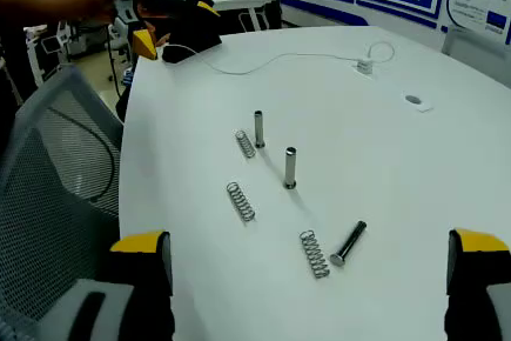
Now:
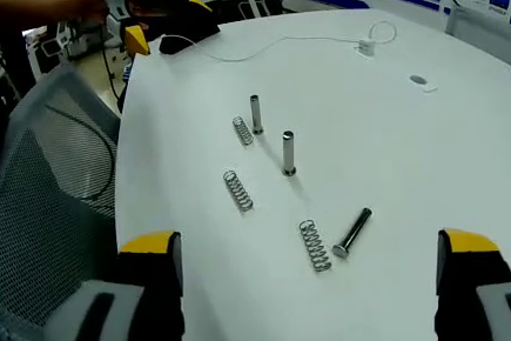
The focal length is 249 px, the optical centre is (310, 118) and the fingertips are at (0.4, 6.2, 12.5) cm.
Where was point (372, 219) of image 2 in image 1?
[367, 232]
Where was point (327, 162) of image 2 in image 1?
[325, 177]
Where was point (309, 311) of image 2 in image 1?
[308, 314]
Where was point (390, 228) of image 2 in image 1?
[385, 240]
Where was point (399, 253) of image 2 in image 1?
[393, 262]
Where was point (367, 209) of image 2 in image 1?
[362, 222]
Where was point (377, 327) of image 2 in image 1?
[372, 330]
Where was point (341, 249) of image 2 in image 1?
[338, 258]
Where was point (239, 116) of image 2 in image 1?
[241, 130]
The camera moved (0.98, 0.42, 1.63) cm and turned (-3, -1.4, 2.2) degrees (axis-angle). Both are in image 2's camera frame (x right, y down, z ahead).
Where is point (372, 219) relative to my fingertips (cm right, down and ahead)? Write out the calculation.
Same point in image 1: (367, 232)
Lens distortion: too large to triangulate
Depth by eye ≈ 24.0 cm
Right of the camera ≈ 6.4 cm
Down from the camera ≈ 10.6 cm
From the fingertips = (right, down, depth) − fingertips = (6.4, 10.6, 24.0) − (0.4, 6.2, 12.5) = (6.0, 4.4, 11.5) cm
If I closed now, would that point be between the fingertips? no
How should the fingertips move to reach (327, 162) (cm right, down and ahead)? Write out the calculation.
Same point in image 1: (325, 177)
Lens distortion: small
With the camera's turn undone = (325, 177) rotated by (3, 1.4, -2.2) degrees = (333, 163)
Parallax in x = 333 − 327 = 6 px, too small to triangulate
Depth by eye ≈ 30.7 cm
Right of the camera = (x − centre x) × depth ÷ focal length = (327 − 310) × 30.7 ÷ 249 = 2.1 cm
Down from the camera = (y − centre y) × depth ÷ focal length = (162 − 118) × 30.7 ÷ 249 = 5.4 cm
From the fingertips = (right, down, depth) − fingertips = (2.1, 5.4, 30.7) − (0.4, 6.2, 12.5) = (1.7, -0.8, 18.2) cm
If I closed now, would that point be between the fingertips? no
